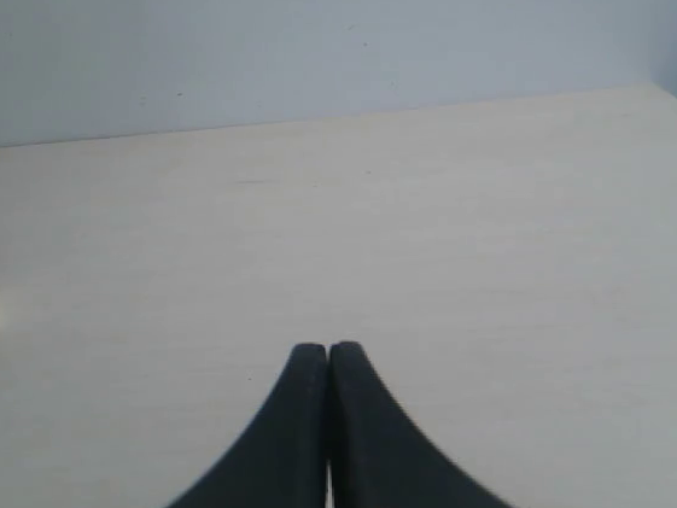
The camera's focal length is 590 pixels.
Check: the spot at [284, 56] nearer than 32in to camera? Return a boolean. true
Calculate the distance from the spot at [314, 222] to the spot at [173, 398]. 7.9in
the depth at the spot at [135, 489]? 12.2in
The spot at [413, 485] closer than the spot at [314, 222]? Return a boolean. true
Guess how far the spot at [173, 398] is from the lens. 14.0in
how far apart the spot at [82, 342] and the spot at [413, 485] 14.8in
